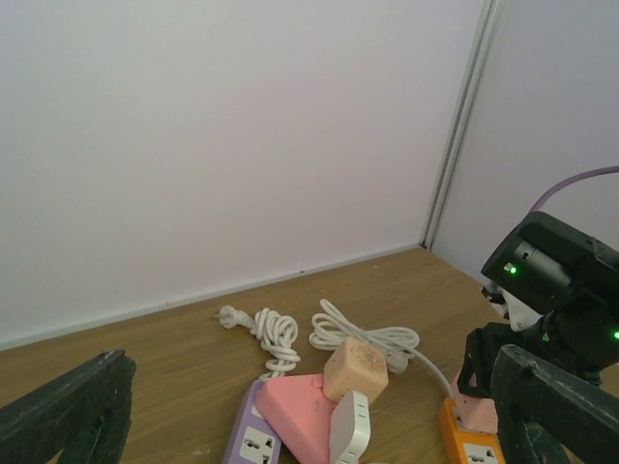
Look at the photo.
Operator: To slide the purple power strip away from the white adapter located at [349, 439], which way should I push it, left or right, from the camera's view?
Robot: Left.
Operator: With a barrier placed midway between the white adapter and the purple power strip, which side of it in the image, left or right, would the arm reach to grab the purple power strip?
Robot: Left.
